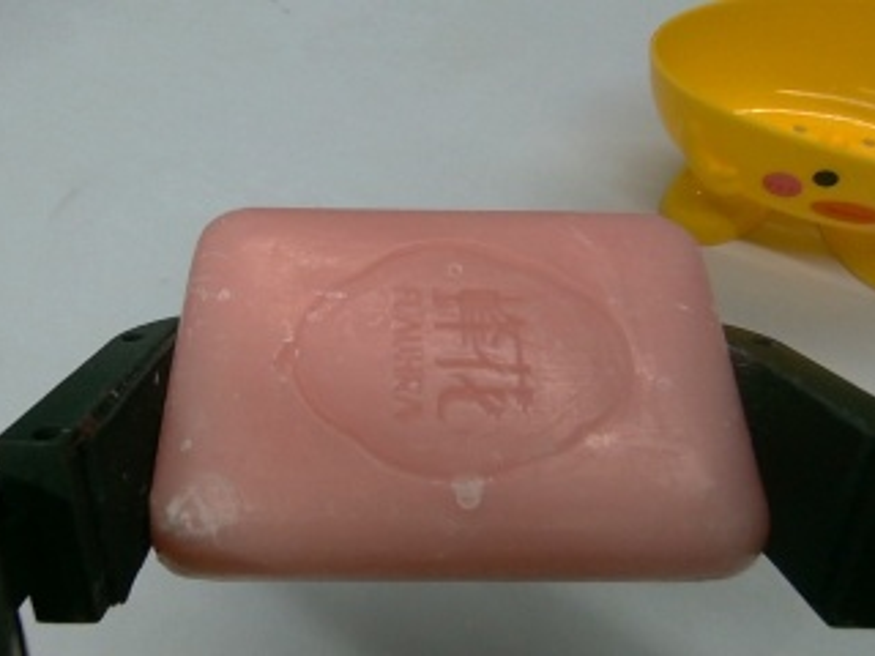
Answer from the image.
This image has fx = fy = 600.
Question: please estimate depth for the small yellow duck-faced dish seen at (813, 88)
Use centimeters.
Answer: It's 19.7 centimeters away.

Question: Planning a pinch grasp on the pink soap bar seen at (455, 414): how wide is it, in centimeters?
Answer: Looks like 5.0 centimeters.

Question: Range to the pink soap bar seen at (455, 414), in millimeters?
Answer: Depth: 74 millimeters.

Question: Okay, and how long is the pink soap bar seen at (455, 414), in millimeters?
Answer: 74 millimeters.

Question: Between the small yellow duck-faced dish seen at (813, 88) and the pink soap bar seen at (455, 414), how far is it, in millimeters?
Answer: approx 203 millimeters

